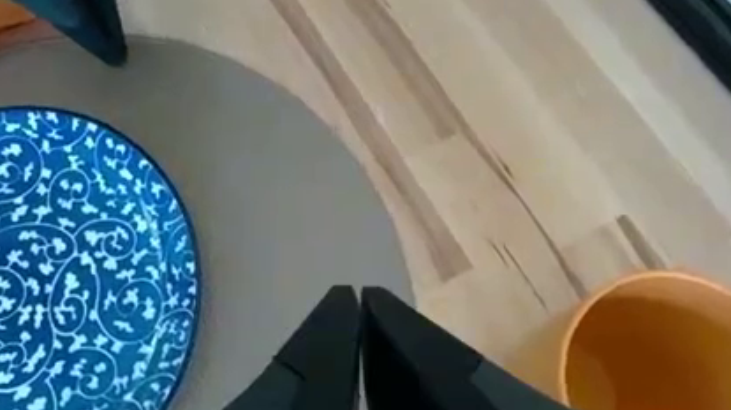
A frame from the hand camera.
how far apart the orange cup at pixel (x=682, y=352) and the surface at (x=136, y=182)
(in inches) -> About 10.2 in apart.
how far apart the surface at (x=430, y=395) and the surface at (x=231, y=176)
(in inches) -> About 10.1 in apart.
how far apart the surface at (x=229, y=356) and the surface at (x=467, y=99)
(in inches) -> About 7.5 in apart.
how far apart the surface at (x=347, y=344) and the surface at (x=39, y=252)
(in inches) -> About 10.3 in apart.
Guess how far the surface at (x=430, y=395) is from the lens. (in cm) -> Looks like 6.7 cm.
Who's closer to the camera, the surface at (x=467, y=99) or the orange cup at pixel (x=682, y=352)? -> It looks like the orange cup at pixel (x=682, y=352) is nearer.
